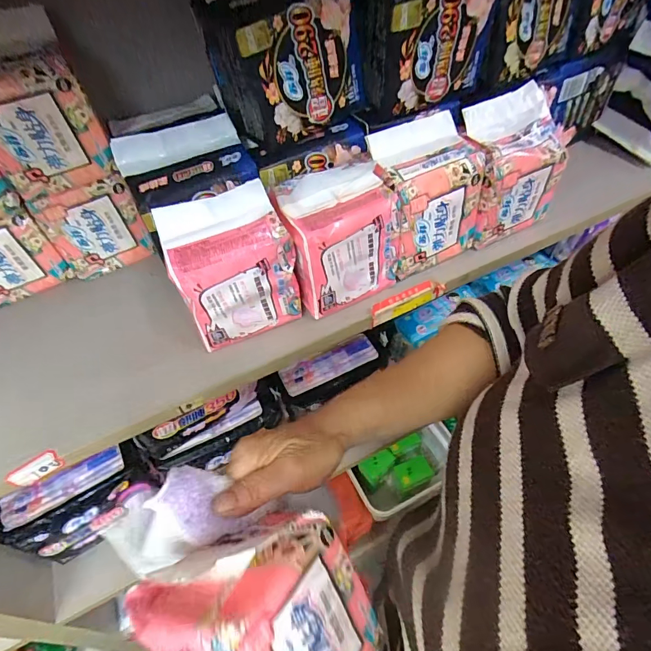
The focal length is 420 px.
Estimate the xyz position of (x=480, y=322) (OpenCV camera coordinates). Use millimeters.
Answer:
(131, -2, 353)

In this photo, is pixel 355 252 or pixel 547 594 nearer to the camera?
pixel 547 594

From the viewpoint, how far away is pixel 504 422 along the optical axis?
252 millimetres

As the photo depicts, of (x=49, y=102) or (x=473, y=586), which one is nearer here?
(x=473, y=586)

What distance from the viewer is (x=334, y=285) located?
1.213 ft

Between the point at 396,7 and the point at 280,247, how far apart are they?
0.209 metres

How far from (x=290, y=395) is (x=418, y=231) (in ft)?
0.959

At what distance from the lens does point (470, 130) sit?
0.378 m

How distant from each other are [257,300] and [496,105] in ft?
0.938

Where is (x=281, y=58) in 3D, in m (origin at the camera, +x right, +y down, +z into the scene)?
(-0.036, -0.218, 0.338)

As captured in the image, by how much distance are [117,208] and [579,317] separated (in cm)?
42.5

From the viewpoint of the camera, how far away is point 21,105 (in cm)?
33.8

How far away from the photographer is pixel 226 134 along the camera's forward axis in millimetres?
392

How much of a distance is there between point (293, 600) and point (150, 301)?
318 millimetres

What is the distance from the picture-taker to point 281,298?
1.216ft

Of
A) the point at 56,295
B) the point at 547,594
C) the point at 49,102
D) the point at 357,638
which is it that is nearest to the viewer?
the point at 547,594

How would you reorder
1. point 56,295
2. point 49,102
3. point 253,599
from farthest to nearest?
point 56,295
point 49,102
point 253,599

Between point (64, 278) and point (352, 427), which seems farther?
point (64, 278)

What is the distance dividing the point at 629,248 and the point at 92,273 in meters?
0.485

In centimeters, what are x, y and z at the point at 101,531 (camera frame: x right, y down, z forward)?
(-29.4, 27.0, 54.5)

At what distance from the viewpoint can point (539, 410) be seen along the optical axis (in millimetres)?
234

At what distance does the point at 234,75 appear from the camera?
34.5 cm

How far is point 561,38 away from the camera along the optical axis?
42.8 centimetres
